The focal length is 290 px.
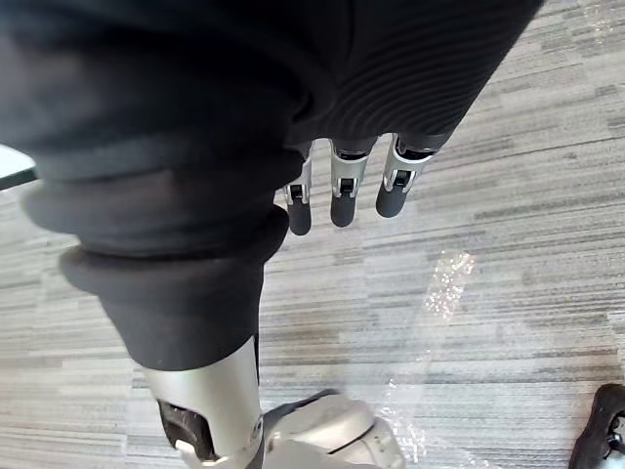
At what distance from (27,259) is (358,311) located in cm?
102.6

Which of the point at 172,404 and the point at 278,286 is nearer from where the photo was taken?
the point at 172,404

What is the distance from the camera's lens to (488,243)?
545mm

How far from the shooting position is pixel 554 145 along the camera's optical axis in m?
0.552

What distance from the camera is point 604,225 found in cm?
50.1

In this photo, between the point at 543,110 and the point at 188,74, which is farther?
the point at 543,110

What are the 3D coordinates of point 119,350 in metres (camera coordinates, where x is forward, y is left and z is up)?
(0.721, 0.456, -0.255)

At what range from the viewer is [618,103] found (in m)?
0.534

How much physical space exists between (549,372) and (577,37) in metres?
0.659

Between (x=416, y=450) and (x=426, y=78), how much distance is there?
0.611 metres

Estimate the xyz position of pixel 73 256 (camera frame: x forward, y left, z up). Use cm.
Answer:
(6.3, 5.0, -0.2)

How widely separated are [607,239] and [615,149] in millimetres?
173

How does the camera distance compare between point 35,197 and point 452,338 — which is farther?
point 452,338

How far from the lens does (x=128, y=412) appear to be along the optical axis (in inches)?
26.63

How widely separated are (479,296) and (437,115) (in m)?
0.540

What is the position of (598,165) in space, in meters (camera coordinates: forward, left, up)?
(0.523, -0.527, 0.146)

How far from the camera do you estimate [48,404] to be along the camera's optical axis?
75.0 centimetres

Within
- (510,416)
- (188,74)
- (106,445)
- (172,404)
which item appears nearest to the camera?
(188,74)

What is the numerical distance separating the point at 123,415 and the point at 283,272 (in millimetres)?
503

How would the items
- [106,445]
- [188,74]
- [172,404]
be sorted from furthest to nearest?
1. [106,445]
2. [172,404]
3. [188,74]

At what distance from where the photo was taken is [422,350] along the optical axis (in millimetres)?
536

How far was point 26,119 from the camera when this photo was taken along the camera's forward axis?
4.2 centimetres

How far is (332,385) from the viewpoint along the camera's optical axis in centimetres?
56.4
